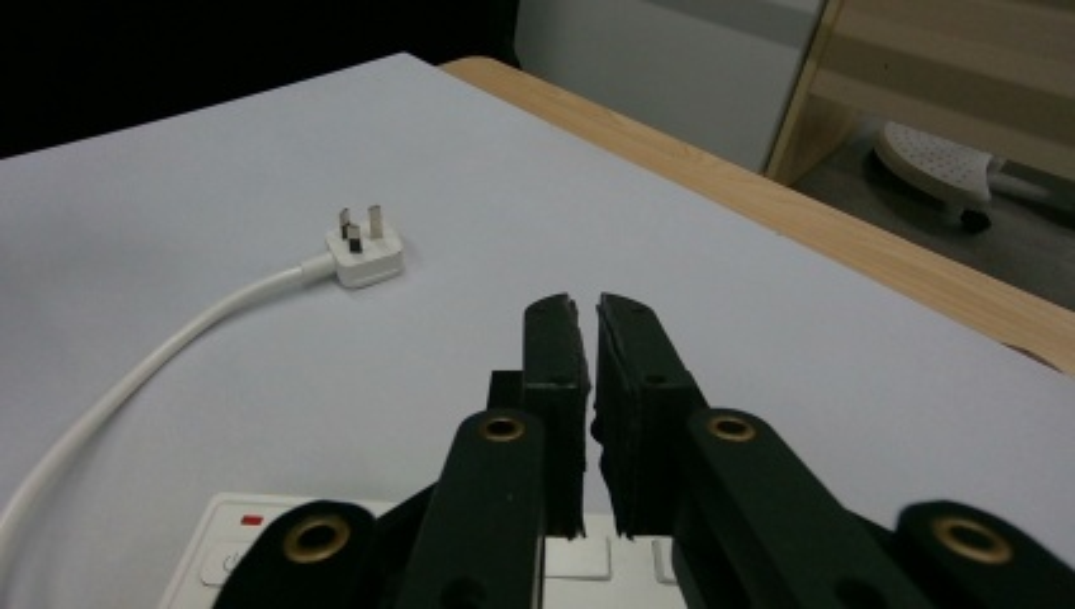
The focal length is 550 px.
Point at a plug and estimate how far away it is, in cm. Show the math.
Pixel: (363, 244)
Edge pixels: (333, 254), (396, 234)
Size in the image = √((396 - 333)² + (254 - 234)²) = 66 px
Actual size ≈ 3.5 cm
Distance from the camera = focal length · actual size / size in the image = 550 · 3.5 / 66 = 29.2 cm
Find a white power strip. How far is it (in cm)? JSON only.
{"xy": [607, 572], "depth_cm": 17.2}
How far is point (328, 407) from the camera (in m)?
0.241
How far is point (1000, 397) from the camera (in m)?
0.264
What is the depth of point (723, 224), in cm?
35.7
